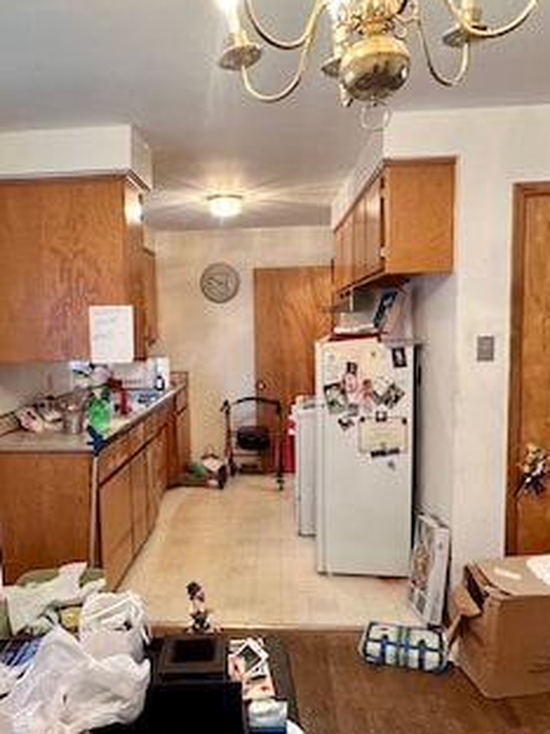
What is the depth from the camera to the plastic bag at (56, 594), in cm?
198.0
